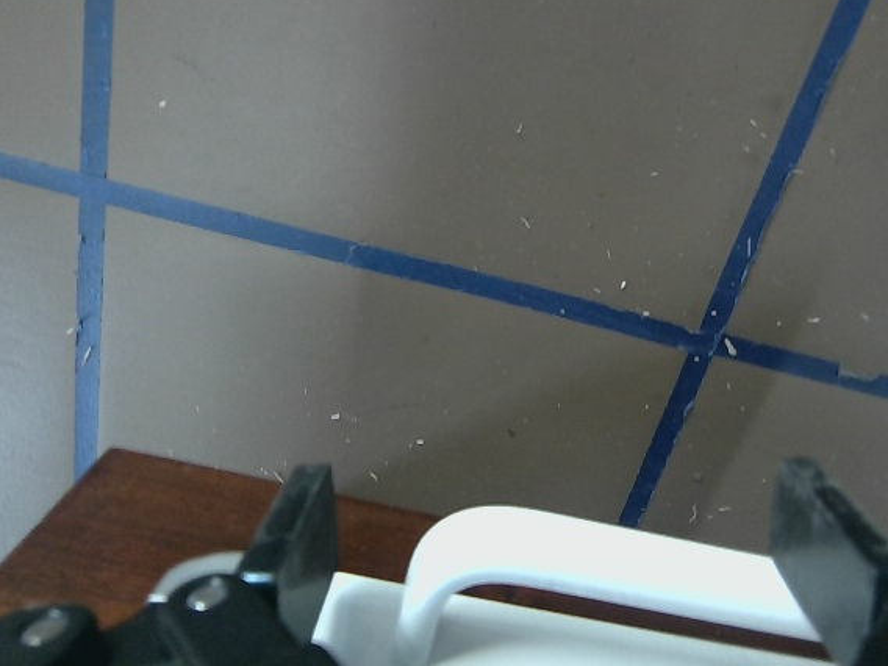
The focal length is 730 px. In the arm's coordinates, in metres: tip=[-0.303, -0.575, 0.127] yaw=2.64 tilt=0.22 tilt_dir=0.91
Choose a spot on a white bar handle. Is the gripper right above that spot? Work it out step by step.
White bar handle: at (482, 544)
Going straight down, the gripper lands at: (548, 256)
Offset right in the image ≈ -0.016 m
Offset up in the image ≈ -0.021 m
Image right, in the arm's axes = (cos(yaw), sin(yaw)) = (cos(2.64), sin(2.64)) = (-0.877, 0.481)
Image up, in the arm's axes = (-sin(yaw), cos(yaw)) = (-0.481, -0.877)
Move = offset right * image right + offset up * image up = -0.016 * (-0.877, 0.481) + (-0.021) * (-0.481, -0.877) = (0.024, 0.011) m
Goal = tip + move = (-0.303, -0.575) + (0.024, 0.011) = (-0.279, -0.564) m
Length of the move = sqrt(0.024^2 + 0.011^2) = 0.026 m
Lined up (within 0.02 m)? 0.026 >= 0.02, so no
